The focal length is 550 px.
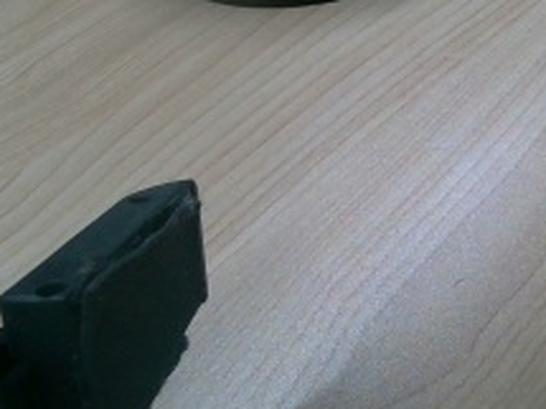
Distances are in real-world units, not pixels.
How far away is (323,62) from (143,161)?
0.222 feet

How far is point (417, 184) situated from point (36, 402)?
106mm

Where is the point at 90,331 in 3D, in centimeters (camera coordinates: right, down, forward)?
(-2.0, 1.5, 6.9)

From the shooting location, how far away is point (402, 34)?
189 mm

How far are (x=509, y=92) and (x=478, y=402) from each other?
0.10 meters

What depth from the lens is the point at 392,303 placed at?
130mm

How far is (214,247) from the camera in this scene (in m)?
0.15

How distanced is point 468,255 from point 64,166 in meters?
0.13

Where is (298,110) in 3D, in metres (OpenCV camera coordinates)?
(0.009, -0.030, 0.178)

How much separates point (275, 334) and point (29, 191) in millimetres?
96

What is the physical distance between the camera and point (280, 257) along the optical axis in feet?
0.48

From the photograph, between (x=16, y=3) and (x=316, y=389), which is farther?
(x=16, y=3)

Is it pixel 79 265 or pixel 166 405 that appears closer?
pixel 79 265

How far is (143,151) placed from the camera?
184 mm

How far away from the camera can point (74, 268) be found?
0.239 ft

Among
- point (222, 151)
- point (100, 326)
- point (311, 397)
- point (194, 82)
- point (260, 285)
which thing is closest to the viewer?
point (100, 326)

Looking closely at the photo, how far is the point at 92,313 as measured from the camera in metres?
0.07

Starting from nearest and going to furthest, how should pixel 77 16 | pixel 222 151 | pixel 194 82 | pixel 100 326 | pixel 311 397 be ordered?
pixel 100 326 → pixel 311 397 → pixel 222 151 → pixel 194 82 → pixel 77 16

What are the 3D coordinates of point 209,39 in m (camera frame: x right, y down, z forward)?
(-0.023, -0.062, 0.213)

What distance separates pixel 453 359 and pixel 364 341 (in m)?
0.02

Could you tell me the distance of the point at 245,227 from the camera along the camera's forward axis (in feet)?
0.51

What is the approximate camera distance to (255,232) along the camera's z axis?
0.504 ft

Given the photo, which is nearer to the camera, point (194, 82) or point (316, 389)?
point (316, 389)
